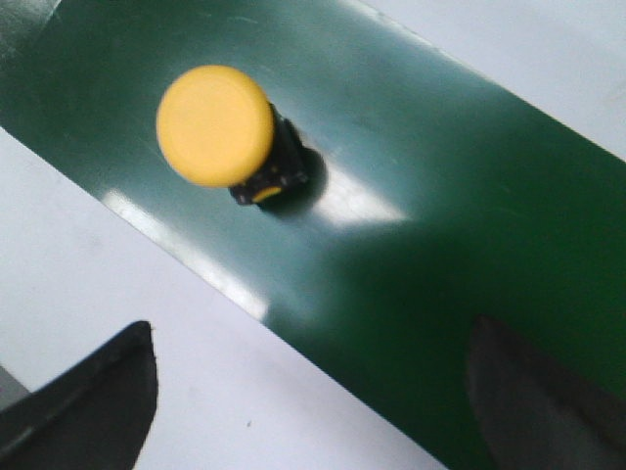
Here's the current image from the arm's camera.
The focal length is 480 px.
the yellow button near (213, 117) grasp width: 0.038 meters
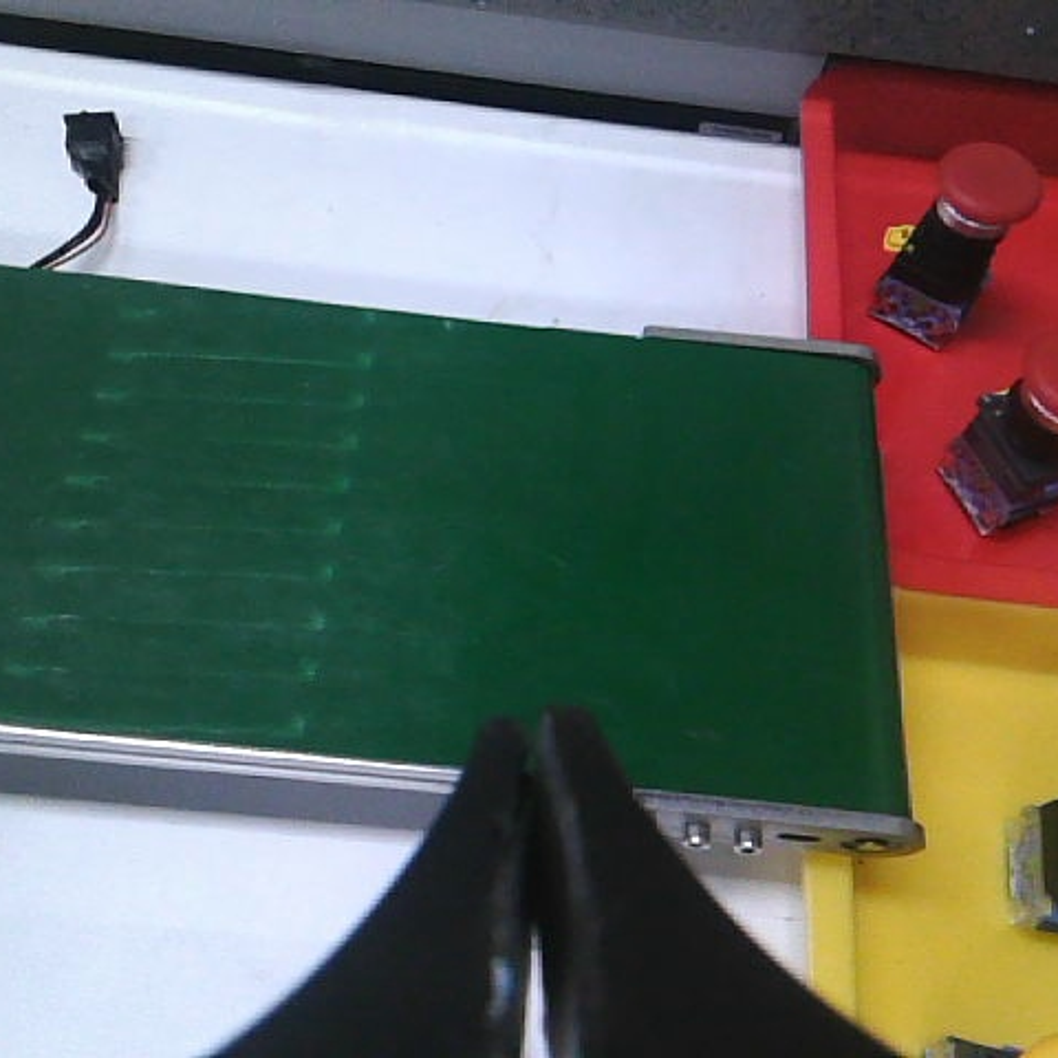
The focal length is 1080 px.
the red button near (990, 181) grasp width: 0.034 meters
